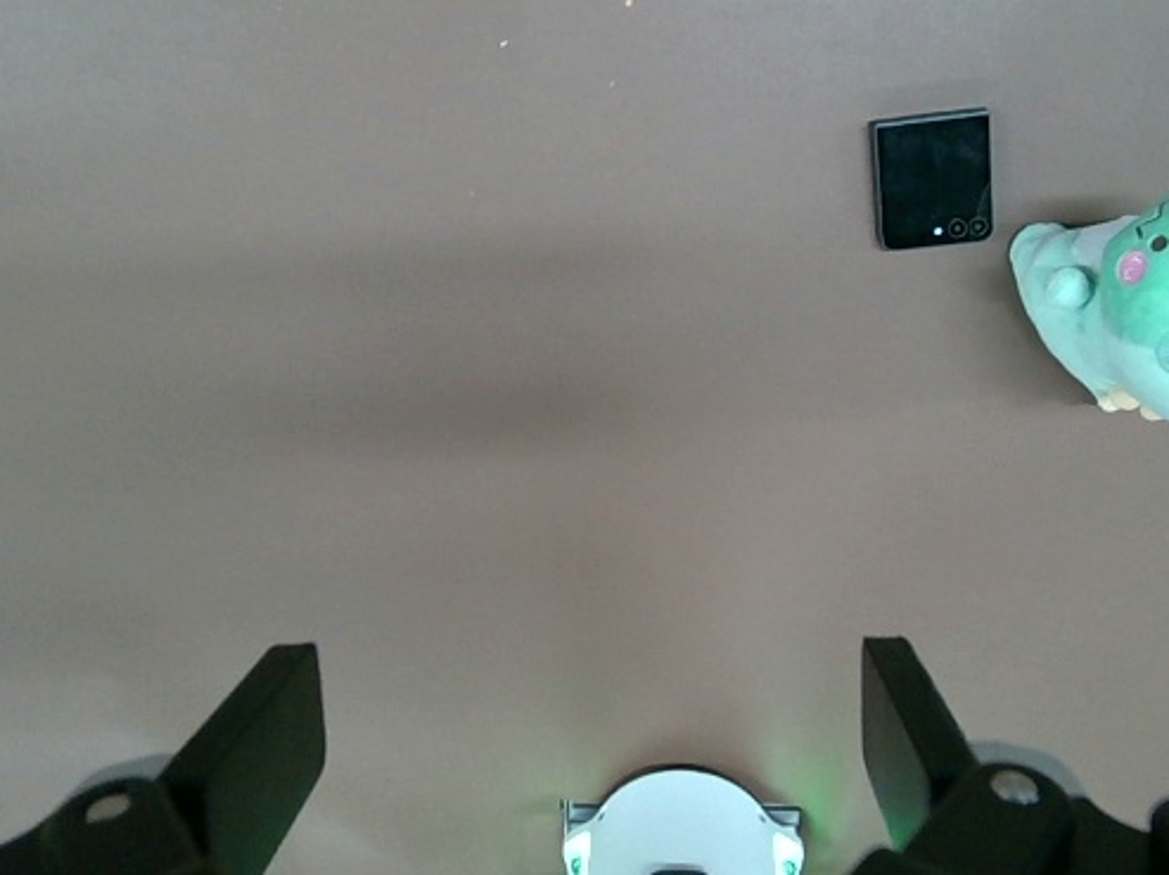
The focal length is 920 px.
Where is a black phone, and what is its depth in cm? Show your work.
Location: (928, 155)
Edges: (928, 114), (937, 245)
Apparent span = √((937 − 928)² + (245 − 114)²) = 131 px
Real span ≈ 8.1 cm
Depth = focal length × real span / apparent span = 920 × 8.1 / 131 = 56.9 cm
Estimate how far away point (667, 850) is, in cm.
65.2
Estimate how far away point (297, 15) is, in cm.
57.8
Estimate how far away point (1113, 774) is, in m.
0.69
